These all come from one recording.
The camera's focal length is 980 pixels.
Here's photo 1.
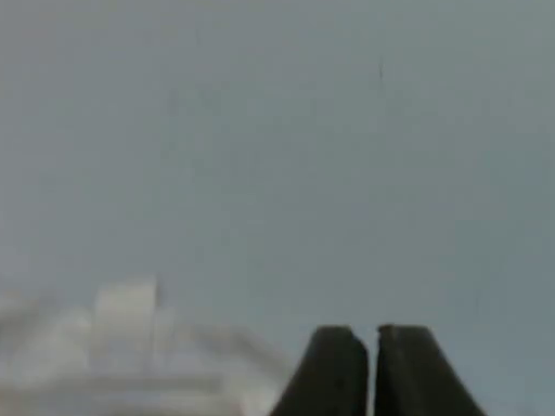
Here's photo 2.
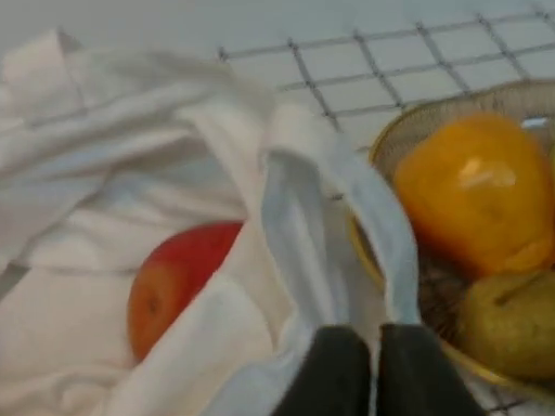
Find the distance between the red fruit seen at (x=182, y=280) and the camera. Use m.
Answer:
Approximately 0.384 m.
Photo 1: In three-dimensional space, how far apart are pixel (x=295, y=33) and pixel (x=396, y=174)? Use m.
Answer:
Straight line: 0.104 m.
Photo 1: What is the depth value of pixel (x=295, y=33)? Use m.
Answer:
It's about 0.506 m away.
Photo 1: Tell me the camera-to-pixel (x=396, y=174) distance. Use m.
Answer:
0.552 m, roughly.
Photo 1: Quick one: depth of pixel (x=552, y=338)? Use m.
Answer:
The camera is 0.620 m from pixel (x=552, y=338).
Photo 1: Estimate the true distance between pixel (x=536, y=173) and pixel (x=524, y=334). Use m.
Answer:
I get 0.119 m.
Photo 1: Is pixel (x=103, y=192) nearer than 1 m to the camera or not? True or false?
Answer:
true
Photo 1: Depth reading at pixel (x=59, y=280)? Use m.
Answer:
Roughly 0.586 m.
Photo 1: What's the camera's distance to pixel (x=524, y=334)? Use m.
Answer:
About 0.617 m.
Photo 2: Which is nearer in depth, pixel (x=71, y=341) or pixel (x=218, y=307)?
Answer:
Pixel (x=218, y=307) is closest.
